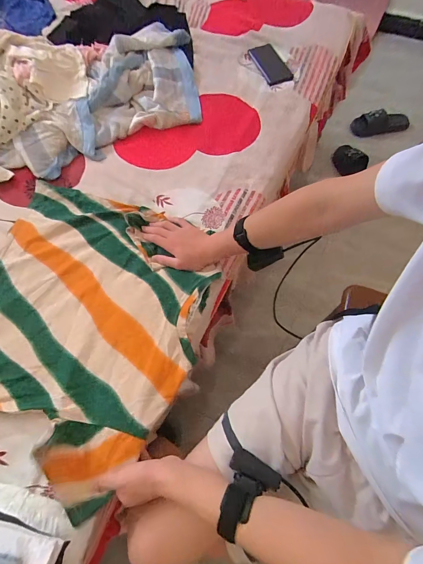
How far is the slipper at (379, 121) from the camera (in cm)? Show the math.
Edge pixels: (349, 127), (408, 117)
Actual size parallel to the image plane ≈ 28.3 cm
Size in the image = √((408 − 349)² + (127 − 117)²) = 60 px
Focal length ≈ 310 px
Depth = focal length × actual size / size in the image = 310 × 28.3 / 60 = 146.2 cm
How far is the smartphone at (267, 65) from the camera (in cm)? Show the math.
Edge pixels: (257, 46), (282, 83)
Actual size parallel to the image plane ≈ 13.1 cm
Size in the image = √((282 − 257)² + (83 − 46)²) = 45 px
Depth = focal length × actual size / size in the image = 310 × 13.1 / 45 = 90.2 cm
